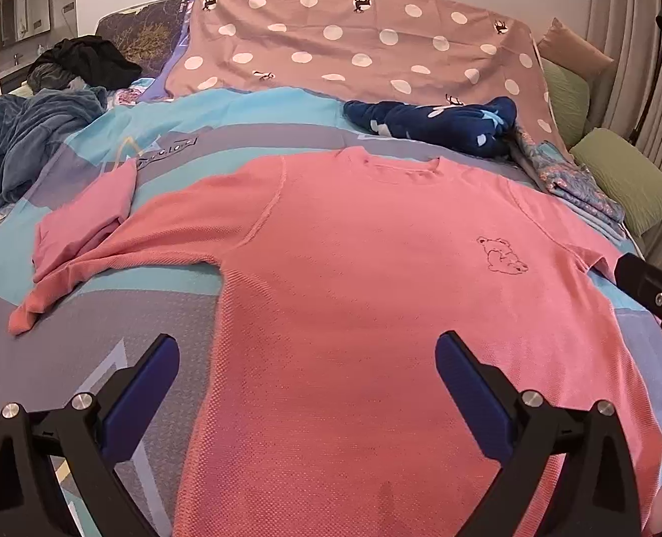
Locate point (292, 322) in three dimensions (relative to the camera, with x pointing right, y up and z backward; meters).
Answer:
(-0.024, -0.035, -0.194)

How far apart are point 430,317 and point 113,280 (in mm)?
262

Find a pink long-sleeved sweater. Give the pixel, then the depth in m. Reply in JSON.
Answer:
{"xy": [363, 282], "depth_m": 0.227}

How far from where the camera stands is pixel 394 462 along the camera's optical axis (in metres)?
0.139

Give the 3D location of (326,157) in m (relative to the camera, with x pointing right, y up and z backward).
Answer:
(-0.004, 0.135, -0.355)

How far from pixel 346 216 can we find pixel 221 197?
0.122 m

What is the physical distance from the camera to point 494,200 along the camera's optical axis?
340 mm

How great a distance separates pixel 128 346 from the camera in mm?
174

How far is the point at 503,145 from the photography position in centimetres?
48.9

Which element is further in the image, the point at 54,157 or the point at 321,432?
the point at 54,157

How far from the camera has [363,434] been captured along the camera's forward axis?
0.149 meters

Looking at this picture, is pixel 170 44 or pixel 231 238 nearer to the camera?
pixel 231 238

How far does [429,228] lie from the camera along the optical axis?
282mm

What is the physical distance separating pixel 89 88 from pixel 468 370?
1.178 metres

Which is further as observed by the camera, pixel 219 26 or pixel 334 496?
pixel 219 26

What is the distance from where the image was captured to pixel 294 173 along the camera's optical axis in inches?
12.50

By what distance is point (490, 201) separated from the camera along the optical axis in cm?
33.6

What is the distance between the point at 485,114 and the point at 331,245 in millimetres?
405
